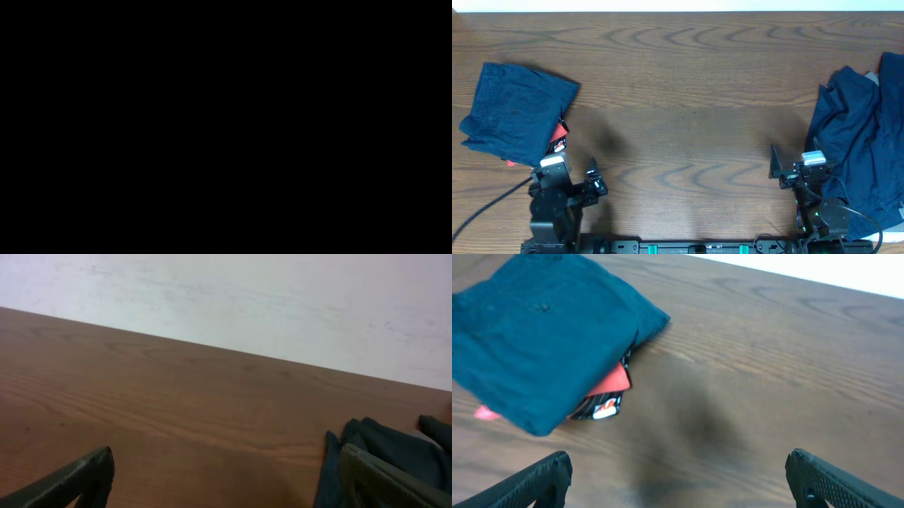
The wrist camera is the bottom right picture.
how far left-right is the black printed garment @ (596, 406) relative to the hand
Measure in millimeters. Left: 114 mm
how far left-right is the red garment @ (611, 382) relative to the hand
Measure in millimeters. Left: 93 mm
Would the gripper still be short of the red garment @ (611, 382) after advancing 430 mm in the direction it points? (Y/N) N
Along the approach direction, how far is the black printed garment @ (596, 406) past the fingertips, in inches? 7.7 in
